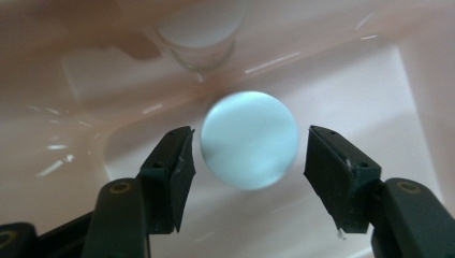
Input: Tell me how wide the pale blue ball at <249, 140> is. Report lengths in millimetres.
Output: 40 millimetres
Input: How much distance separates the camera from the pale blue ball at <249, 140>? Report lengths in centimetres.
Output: 9.3 centimetres
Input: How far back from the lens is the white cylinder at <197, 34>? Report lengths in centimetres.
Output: 14.0 centimetres
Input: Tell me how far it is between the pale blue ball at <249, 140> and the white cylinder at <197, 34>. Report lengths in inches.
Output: 3.2 inches
